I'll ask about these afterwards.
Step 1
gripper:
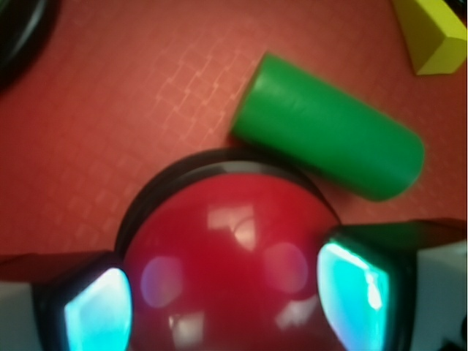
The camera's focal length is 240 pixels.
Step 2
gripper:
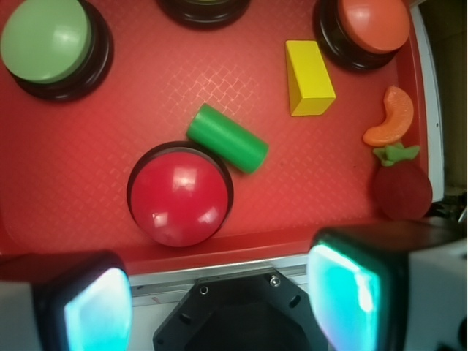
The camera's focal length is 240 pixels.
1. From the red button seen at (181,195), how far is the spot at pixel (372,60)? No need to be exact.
Around 196 millimeters, point to point.
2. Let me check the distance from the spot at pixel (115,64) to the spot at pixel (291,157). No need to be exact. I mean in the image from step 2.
About 164 millimeters apart.
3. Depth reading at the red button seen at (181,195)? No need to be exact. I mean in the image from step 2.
It's about 167 millimeters away.
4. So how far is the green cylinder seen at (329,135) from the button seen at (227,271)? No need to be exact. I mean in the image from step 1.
Close to 49 millimeters.
